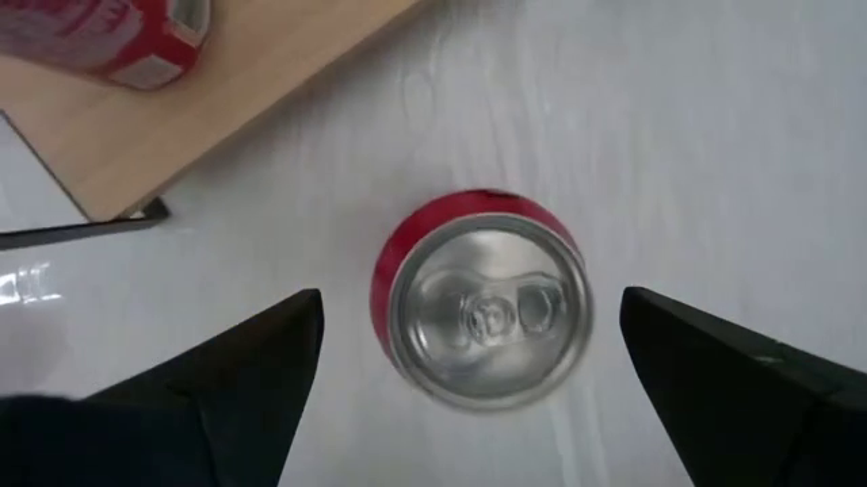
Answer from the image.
**Question:** Compared with the red Coca-Cola can at (128, 42), is the red cola can at (482, 303) on the right or the left in the picture?
**Answer:** Right

**Question:** Is the measured width of the red cola can at (482, 303) above 4 in? True or false?
**Answer:** False

**Question:** Take the red cola can at (482, 303) as the reference point: in the frame, is the red Coca-Cola can at (128, 42) up or down from it?
**Answer:** Up

